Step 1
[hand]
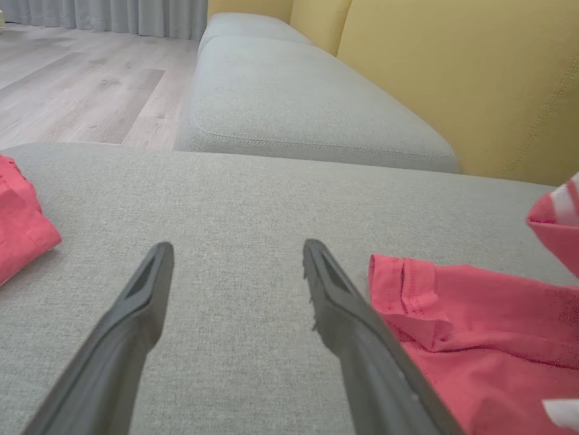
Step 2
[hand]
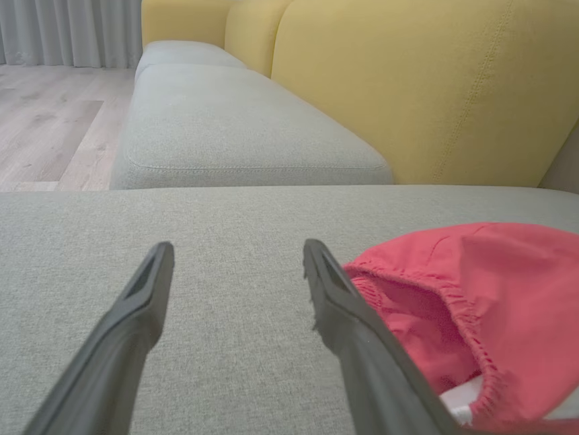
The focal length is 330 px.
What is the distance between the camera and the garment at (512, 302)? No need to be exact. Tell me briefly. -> Roughly 217 millimetres from the viewpoint.
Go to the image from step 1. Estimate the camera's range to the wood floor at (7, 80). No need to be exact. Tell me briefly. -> Somewhere near 1516 millimetres.
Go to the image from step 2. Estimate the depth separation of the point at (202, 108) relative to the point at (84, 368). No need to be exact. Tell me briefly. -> Something like 692 millimetres.
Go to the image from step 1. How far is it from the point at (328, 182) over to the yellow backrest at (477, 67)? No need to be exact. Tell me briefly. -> They're about 560 millimetres apart.
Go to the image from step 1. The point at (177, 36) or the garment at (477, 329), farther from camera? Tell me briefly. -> The point at (177, 36) lies farther out.
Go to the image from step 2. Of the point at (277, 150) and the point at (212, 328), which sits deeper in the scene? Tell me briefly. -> The point at (277, 150) is farther.
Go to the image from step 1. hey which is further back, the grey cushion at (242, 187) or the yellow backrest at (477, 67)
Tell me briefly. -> The yellow backrest is deeper.
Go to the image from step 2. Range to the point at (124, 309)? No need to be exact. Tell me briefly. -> 72 millimetres.
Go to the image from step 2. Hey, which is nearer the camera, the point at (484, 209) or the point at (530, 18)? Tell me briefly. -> The point at (484, 209) is nearer the lens.
